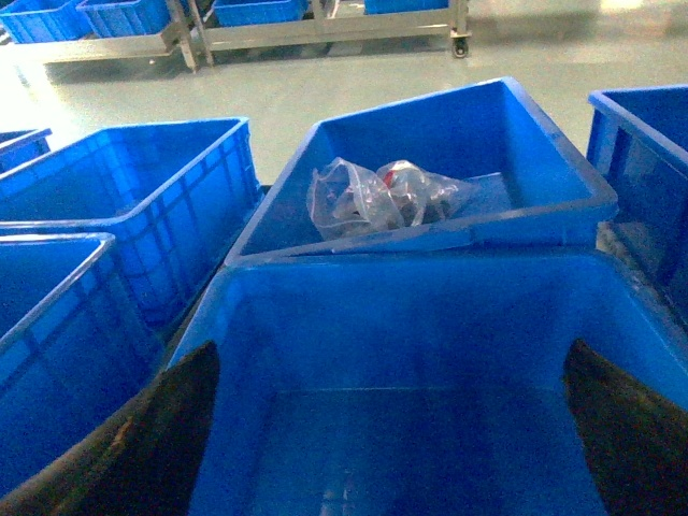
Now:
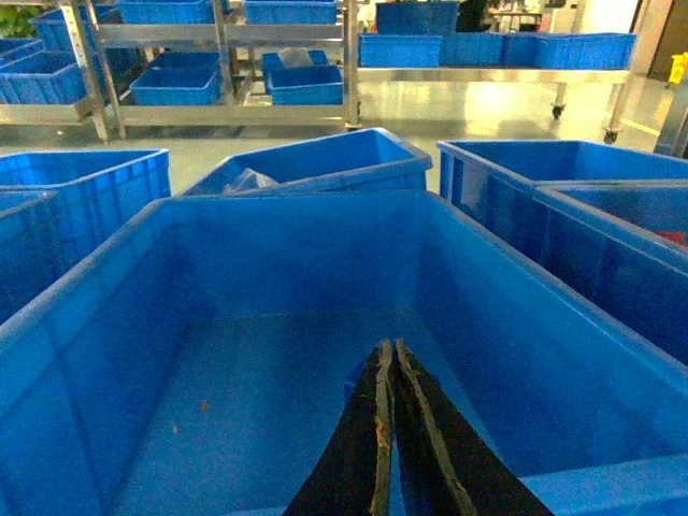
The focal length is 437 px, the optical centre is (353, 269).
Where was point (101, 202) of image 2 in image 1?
[172, 218]
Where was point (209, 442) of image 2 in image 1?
out of view
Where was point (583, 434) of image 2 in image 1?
out of view
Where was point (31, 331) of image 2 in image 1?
out of view
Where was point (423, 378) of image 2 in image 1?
on the gripper
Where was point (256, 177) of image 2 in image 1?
[348, 170]
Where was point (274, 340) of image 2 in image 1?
[376, 438]
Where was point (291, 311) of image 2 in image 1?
[396, 386]
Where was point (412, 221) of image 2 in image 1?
[575, 294]
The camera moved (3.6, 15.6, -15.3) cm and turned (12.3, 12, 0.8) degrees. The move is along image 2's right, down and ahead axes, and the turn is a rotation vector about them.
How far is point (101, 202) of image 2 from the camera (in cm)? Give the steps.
Same point in image 1: (172, 218)
Lens distortion: small
Corrected for the turn = (172, 218) rotated by (-12.3, -12, -0.8) degrees = (53, 316)
Disparity in y = 316 - 202 = 114 px
Pixels from centre = 316 - 269 = 47 px
Depth = (focal length * move down - pixels from centre * move ahead) / disparity = (437 * 15.6 - 47 * (-15.3)) / 114 = (6817.2 - (-719.1)) / 114 = 7536.3 / 114 = 66.1 cm
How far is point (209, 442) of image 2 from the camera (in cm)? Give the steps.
Same point in image 1: out of view, so can't triangulate
Depth by eye ~ 37.0 cm
